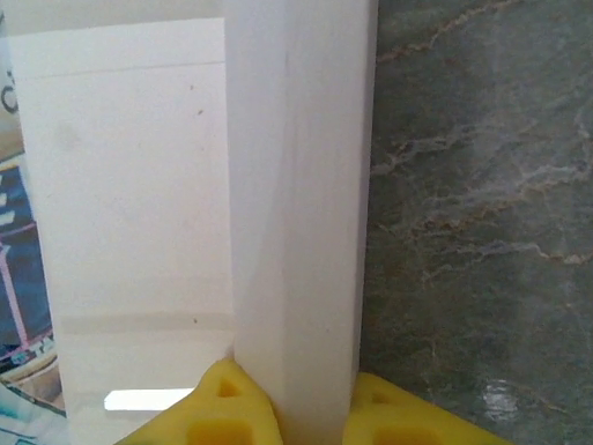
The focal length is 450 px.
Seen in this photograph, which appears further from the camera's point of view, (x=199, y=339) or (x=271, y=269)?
(x=199, y=339)

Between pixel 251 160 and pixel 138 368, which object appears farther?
pixel 138 368

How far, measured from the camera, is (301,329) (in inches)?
2.95

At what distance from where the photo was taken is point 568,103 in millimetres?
77

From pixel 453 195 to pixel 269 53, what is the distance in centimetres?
4.3

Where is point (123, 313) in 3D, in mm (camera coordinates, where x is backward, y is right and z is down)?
(-101, -38, 20)

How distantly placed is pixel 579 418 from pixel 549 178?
0.053m

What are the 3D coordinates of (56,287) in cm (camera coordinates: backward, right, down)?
(-10.2, -5.3, 1.4)

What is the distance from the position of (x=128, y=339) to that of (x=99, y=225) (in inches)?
1.03

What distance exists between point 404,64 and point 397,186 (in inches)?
0.89

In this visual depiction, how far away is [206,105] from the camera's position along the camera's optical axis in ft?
0.290

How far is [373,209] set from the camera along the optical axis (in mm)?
89

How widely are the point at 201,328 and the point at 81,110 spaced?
0.051 metres

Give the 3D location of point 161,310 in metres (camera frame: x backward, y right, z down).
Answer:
(-0.100, -0.029, 0.019)

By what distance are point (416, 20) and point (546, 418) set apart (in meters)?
0.086

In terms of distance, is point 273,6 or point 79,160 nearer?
point 273,6

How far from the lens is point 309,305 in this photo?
0.074 meters

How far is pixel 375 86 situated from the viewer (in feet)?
0.274

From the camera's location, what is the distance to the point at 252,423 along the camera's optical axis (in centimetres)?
7.1

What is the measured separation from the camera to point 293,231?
0.236ft

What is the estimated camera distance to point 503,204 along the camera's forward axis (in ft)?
0.275
